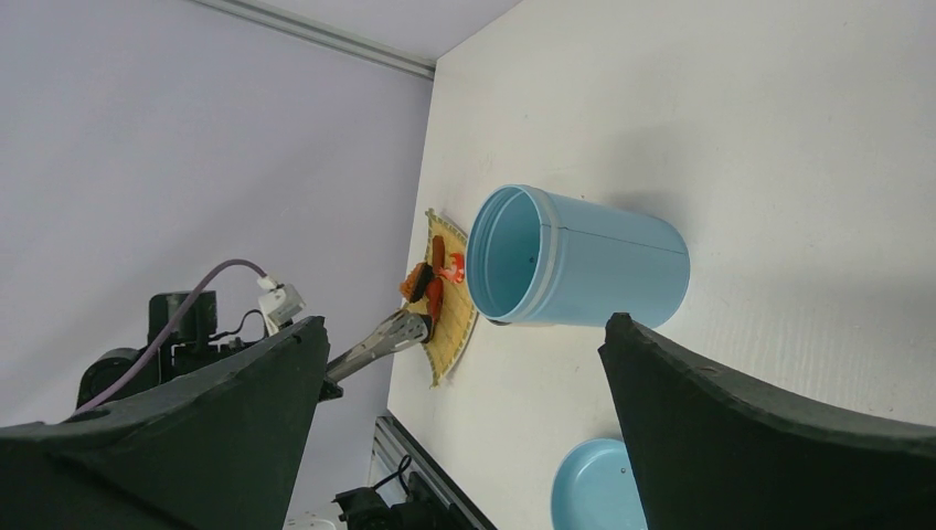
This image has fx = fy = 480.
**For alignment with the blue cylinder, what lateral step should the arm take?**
Right by 0.074 meters

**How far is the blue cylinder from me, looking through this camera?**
0.332 meters

